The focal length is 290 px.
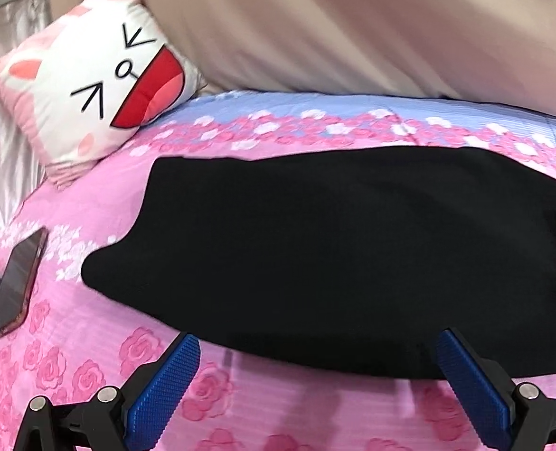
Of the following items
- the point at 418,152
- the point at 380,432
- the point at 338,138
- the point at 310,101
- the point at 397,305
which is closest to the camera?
the point at 380,432

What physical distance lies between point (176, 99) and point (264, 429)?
0.586 meters

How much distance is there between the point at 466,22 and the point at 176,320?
47.3 centimetres

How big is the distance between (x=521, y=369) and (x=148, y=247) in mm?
268

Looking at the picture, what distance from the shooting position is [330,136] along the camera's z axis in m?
0.361

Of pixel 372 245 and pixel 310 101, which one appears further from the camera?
pixel 310 101

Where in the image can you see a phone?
(18, 284)

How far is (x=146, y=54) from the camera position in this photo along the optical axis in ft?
1.436

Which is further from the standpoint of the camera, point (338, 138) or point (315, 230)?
point (338, 138)

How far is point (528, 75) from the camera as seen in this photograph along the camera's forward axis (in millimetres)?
282

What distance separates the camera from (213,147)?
388 millimetres

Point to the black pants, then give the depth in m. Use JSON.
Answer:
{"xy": [341, 251], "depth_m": 0.178}

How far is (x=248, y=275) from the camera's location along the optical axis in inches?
7.16

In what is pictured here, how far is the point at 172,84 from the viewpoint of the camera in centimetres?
50.2

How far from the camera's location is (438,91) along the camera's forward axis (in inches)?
16.20

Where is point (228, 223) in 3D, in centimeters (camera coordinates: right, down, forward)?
(-3.7, -0.2, 21.4)

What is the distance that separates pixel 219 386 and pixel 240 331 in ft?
0.116

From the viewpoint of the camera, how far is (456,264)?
15.8cm

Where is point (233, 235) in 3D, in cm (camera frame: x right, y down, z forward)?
(-3.2, 0.7, 20.6)
